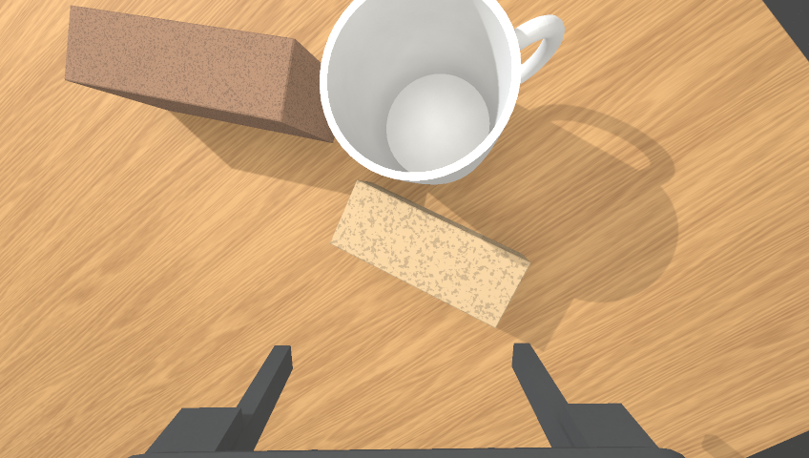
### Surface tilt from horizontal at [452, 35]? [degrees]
89

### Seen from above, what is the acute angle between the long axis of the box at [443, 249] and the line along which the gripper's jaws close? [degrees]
25

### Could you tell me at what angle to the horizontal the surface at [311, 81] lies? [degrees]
90

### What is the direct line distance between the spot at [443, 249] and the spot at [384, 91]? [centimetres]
12.0

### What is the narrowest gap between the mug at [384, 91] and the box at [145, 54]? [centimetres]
3.6

